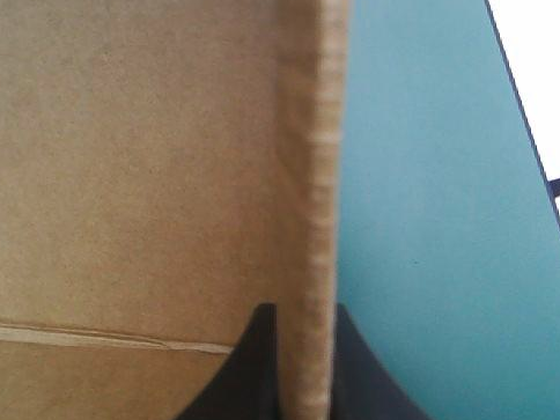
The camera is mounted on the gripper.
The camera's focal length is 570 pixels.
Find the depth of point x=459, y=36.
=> 30.0 cm
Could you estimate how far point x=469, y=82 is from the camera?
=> 30.0 cm
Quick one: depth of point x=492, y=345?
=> 29.5 cm
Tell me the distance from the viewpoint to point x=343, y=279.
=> 29.9 cm
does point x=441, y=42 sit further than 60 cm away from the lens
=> nope
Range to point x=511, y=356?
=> 29.4 cm
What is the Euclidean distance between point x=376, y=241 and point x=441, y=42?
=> 11.1 cm
